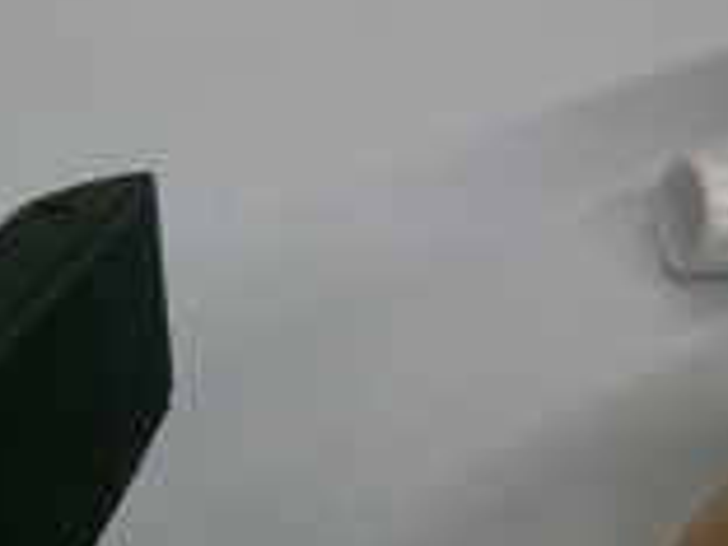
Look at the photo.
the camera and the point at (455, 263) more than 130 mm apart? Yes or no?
Yes.

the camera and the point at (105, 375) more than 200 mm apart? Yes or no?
No.

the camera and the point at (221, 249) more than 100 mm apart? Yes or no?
Yes.

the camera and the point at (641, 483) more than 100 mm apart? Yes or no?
Yes.

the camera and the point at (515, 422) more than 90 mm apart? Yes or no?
Yes.

